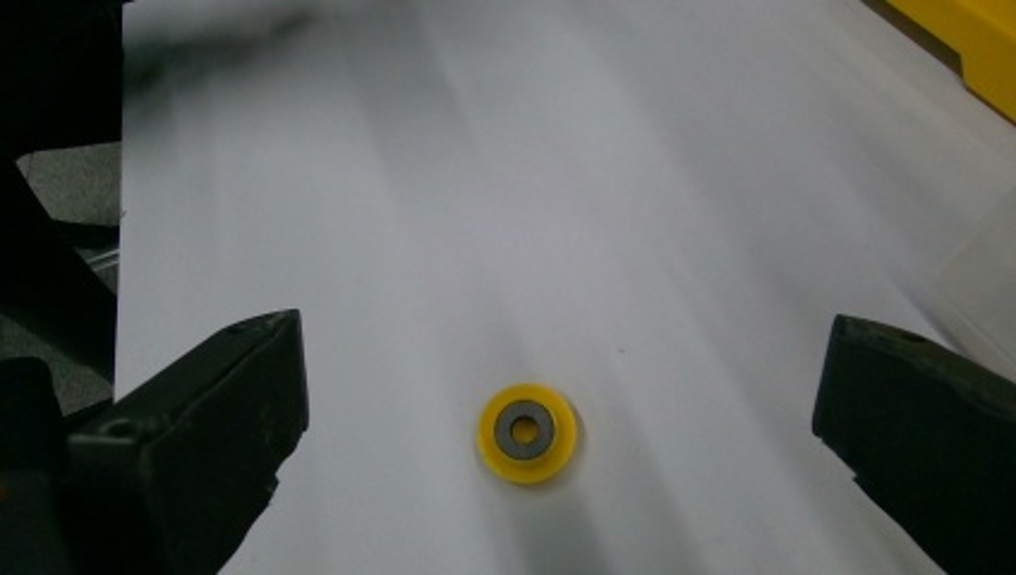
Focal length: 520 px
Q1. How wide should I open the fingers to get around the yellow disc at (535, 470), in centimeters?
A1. I'd say 2.9 cm.

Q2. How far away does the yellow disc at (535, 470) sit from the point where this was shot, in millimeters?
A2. That's 150 mm.

